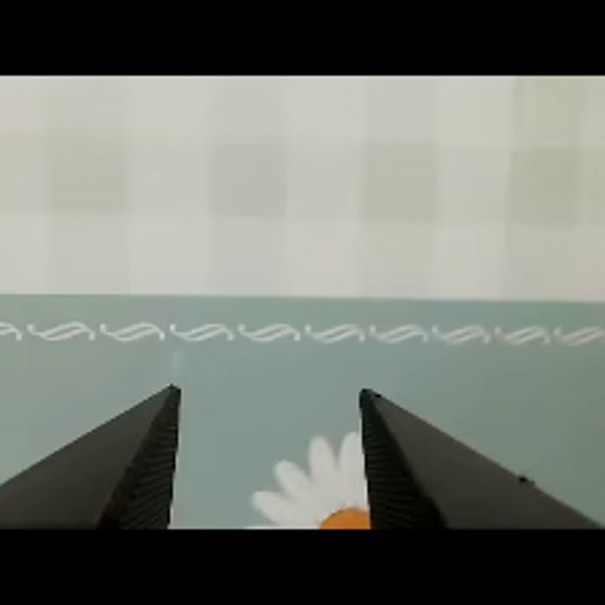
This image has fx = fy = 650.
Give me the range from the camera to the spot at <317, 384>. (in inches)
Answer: Approximately 13.6 inches.
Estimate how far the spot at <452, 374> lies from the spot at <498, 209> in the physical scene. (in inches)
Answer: My estimate is 3.6 inches.
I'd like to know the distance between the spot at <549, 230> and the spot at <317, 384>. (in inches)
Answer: 5.9 inches
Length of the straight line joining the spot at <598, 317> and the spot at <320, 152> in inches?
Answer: The distance is about 7.1 inches.
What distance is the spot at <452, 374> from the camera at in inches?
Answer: It's roughly 13.9 inches from the lens.
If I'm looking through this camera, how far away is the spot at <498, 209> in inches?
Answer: Estimated at 13.6 inches.
